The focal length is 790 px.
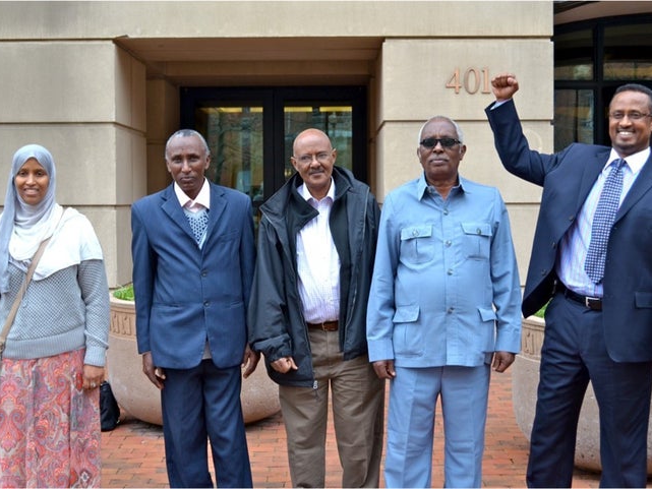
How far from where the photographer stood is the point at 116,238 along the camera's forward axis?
8923mm

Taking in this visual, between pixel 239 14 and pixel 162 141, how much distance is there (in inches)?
94.4

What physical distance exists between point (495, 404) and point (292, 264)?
3.70m

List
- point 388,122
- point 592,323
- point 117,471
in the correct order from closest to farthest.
1. point 592,323
2. point 117,471
3. point 388,122

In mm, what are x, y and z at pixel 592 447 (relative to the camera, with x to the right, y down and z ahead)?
(1729, 1320, 5110)

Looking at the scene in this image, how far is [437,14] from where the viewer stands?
28.3ft

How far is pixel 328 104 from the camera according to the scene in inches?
433

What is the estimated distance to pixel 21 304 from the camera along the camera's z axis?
3956 mm

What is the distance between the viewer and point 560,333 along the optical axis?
398cm

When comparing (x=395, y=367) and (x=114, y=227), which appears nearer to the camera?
(x=395, y=367)

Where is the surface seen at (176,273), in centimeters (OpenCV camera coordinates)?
(-79, 16, 418)

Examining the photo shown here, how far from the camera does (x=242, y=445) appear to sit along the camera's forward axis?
14.2 ft

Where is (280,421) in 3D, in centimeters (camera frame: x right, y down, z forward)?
(-39, 150, 673)

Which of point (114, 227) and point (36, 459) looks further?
point (114, 227)

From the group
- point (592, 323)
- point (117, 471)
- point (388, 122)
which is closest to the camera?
point (592, 323)

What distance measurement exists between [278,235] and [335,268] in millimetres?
344

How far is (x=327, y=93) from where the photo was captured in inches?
430

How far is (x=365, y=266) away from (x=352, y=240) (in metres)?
0.15

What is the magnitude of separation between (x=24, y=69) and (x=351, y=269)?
618 centimetres

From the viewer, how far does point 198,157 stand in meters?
4.23

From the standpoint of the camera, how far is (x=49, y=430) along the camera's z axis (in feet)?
13.1

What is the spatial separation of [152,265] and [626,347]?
2.45 metres

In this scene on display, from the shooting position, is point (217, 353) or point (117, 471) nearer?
point (217, 353)
